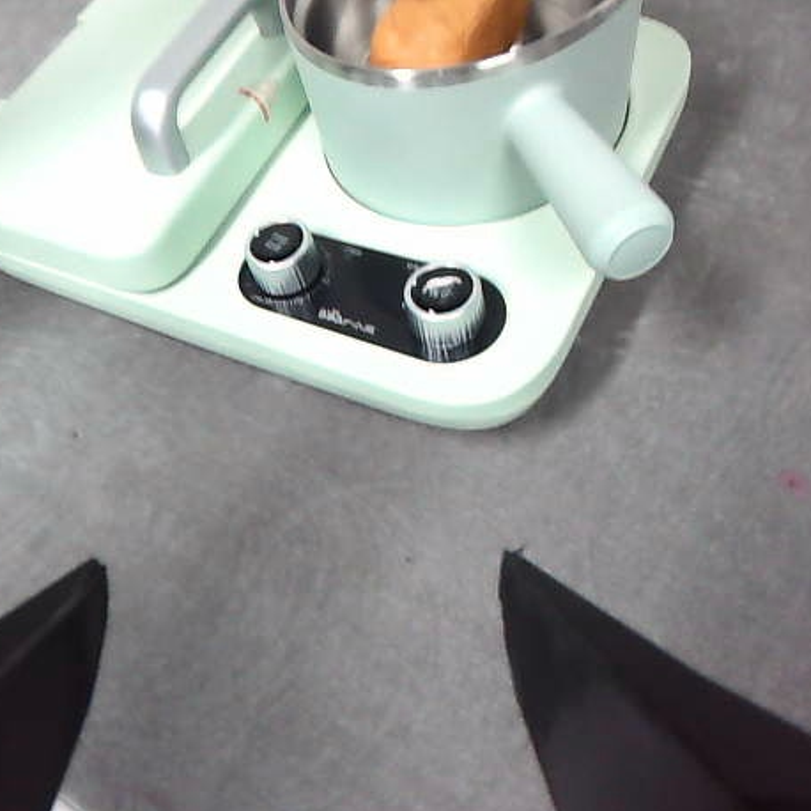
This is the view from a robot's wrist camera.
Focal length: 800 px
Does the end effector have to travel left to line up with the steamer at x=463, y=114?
no

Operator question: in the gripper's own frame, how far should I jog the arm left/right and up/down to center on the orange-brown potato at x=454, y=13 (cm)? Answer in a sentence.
To center the orange-brown potato at x=454, y=13 on the tool axis, the gripper moves 6.4 cm to the right and 9.9 cm up.

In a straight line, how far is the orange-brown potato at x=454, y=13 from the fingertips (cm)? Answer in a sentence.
Measured at the fingertips, my distance to the orange-brown potato at x=454, y=13 is 29.0 cm.

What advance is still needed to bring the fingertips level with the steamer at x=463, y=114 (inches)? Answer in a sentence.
Counting only the direction the gripper points, the steamer at x=463, y=114 is ahead of the jaw tips by 9.2 in.

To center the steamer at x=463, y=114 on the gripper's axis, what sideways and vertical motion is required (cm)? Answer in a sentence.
To line the gripper up with the steamer at x=463, y=114 in its own frame, it should move 6.5 cm to the right and 6.0 cm up.

